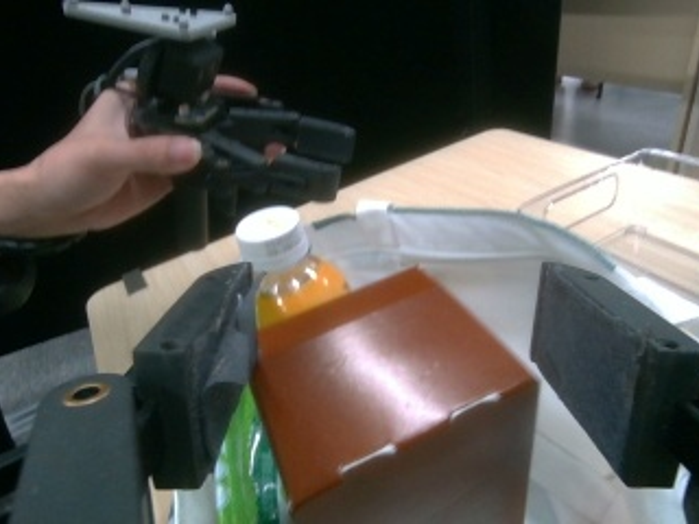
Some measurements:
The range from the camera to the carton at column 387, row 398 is 11.0 cm.
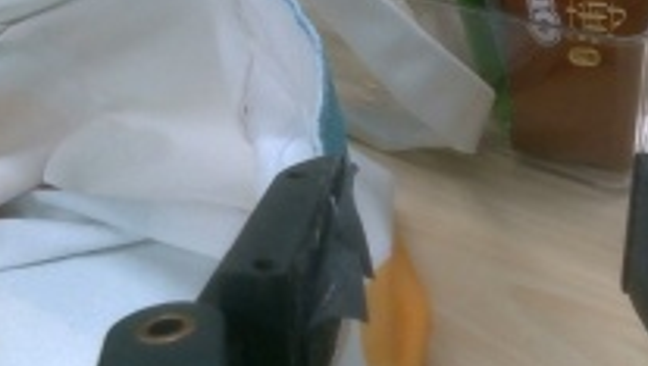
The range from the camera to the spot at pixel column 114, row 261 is 31.0 cm.
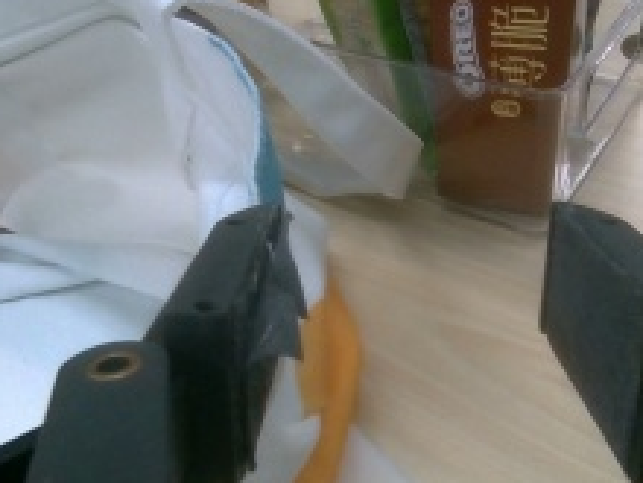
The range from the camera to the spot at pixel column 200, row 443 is 7.7 cm.
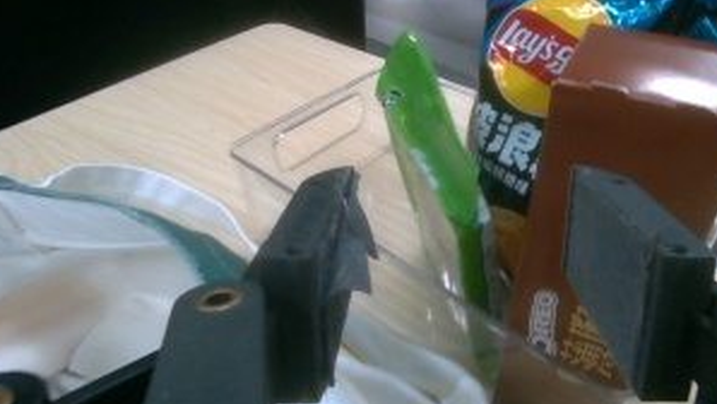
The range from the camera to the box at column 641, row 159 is 13.8 cm.
